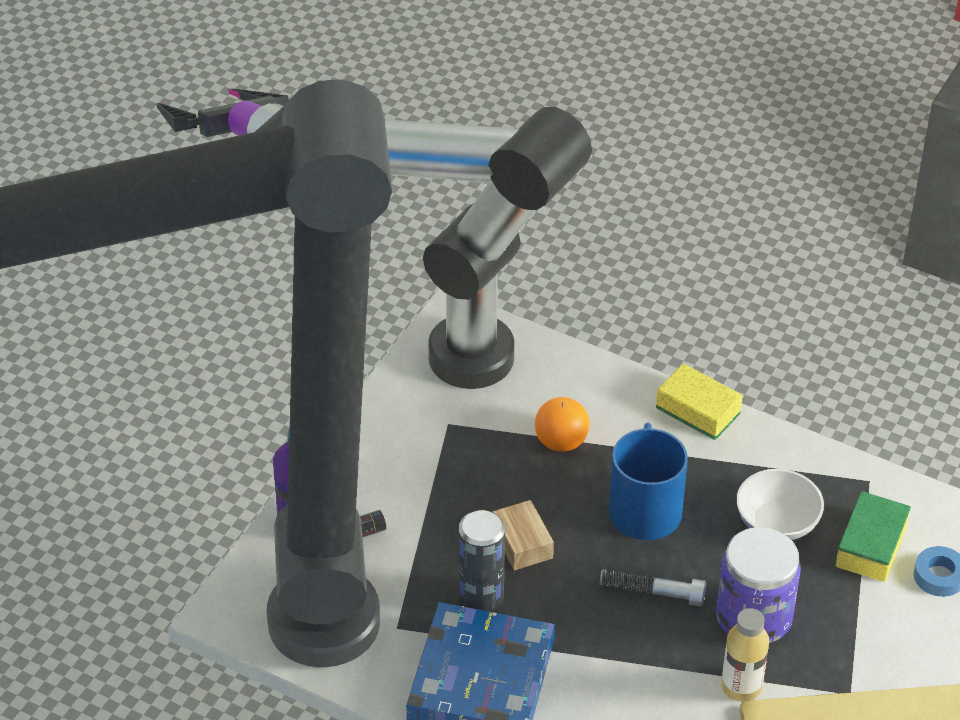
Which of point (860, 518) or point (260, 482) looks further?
point (260, 482)

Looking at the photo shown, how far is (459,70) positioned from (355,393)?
2.080 m

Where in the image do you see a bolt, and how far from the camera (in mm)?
(658, 586), 2888 mm

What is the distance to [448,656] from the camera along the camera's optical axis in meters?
2.804

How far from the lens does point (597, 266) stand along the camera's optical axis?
165.31 inches

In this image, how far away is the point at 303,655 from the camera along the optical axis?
281.7cm

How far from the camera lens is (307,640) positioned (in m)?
2.816

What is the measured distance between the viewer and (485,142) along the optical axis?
2838 millimetres

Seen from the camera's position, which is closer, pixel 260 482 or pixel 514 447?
pixel 514 447

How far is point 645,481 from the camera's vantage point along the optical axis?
9.905 feet

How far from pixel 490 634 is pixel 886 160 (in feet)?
6.052

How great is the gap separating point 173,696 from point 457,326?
83.3 centimetres

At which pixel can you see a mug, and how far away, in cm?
(647, 483), 289.3 cm

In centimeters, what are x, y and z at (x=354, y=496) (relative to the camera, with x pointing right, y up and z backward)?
(-13.7, -14.9, -269.0)

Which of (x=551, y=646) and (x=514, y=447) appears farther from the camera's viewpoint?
(x=514, y=447)

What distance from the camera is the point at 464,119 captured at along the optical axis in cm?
446.0

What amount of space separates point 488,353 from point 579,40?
161.0 centimetres

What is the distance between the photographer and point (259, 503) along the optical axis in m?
3.830

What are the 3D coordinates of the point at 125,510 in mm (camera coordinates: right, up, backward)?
(-550, -234, -3819)
